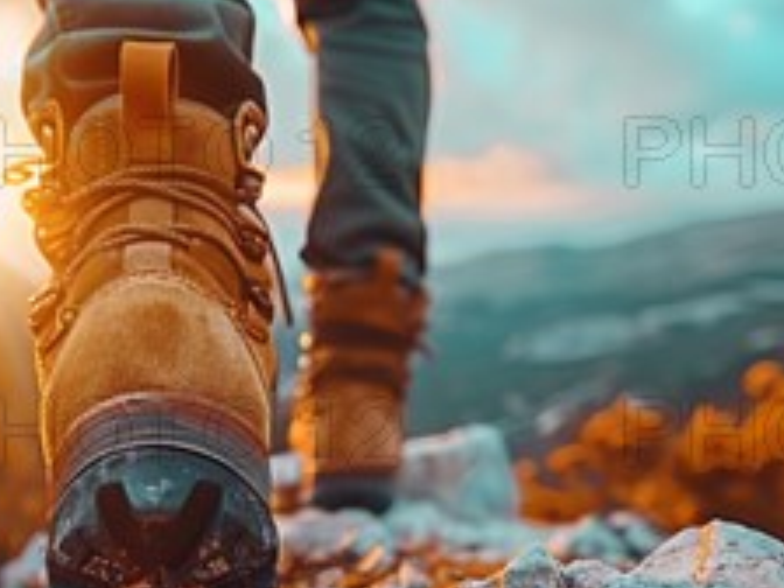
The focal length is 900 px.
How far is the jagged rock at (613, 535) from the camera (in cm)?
81.5
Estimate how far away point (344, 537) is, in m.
0.696
